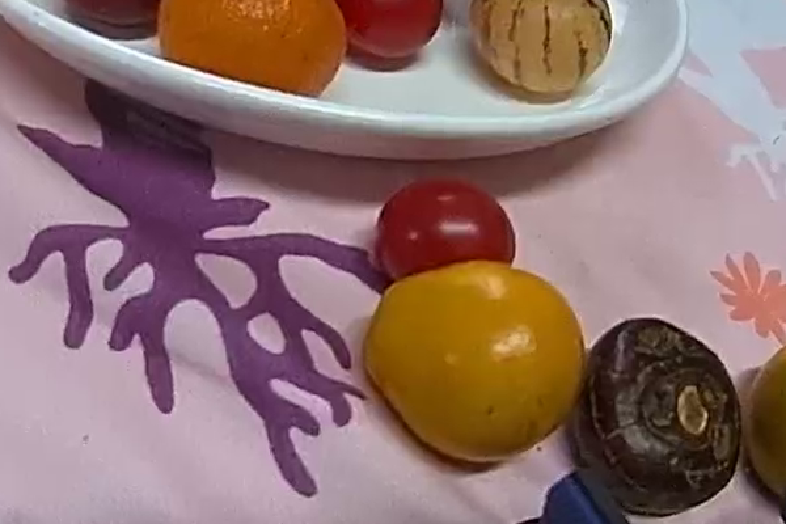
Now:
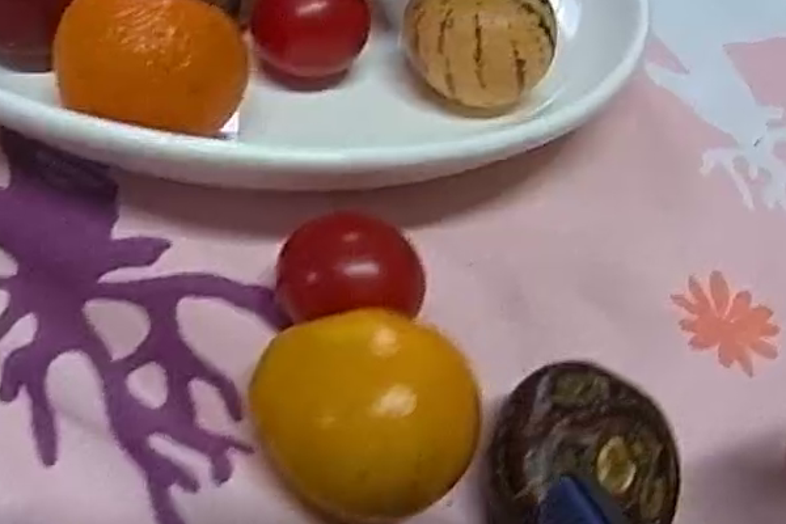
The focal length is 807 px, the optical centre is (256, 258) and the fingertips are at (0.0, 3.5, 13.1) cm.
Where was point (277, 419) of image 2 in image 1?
[398, 362]
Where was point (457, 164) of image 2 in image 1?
[530, 140]
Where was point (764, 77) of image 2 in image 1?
[779, 82]
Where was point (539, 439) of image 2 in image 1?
[626, 385]
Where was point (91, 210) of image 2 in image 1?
[188, 170]
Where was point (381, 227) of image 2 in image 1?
[473, 191]
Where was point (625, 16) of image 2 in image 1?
[666, 17]
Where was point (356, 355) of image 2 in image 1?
[474, 300]
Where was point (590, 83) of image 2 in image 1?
[641, 75]
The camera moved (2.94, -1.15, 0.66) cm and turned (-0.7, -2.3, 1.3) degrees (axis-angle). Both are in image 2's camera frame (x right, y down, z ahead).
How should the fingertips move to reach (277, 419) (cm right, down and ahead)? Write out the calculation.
Match in image 1: (398, 362)
Lens distortion: small
Corrected for the turn = (398, 362) rotated by (0.7, 2.3, -1.3) degrees = (434, 349)
Shift in x = 434 - 277 = 157 px
Pixels from centre = 434 - 256 = 178 px
Depth = (focal length * move right - pixels from centre * move ahead) / shift = (807 * 2.94 - 178 * 0.66) / 157 = (2372.58 - 117.48) / 157 = 2255.1 / 157 = 14.4 cm
Right of the camera = (x - centre x) * depth / focal length = (277 - 256) * 14.4 / 807 = 0.4 cm
Down from the camera = (y - centre y) * depth / focal length = (419 - 258) * 14.4 / 807 = 2.9 cm
Offset = (right, down, depth) - fingertips = (0.4, 2.9, 14.4) - (0.0, 3.5, 13.1) = (0.4, -0.6, 1.3) cm
Between the fingers? maybe
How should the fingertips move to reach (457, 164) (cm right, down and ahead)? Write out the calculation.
Match in image 1: (530, 140)
Lens distortion: too large to triangulate
Estimated depth: about 17.1 cm
Right of the camera = (x - centre x) * depth / focal length = (457 - 256) * 17.1 / 807 = 4.3 cm
Down from the camera = (y - centre y) * depth / focal length = (164 - 258) * 17.1 / 807 = -2.0 cm
Offset = (right, down, depth) - fingertips = (4.3, -2.0, 17.1) - (0.0, 3.5, 13.1) = (4.3, -5.5, 4.0) cm
Between the fingers? no
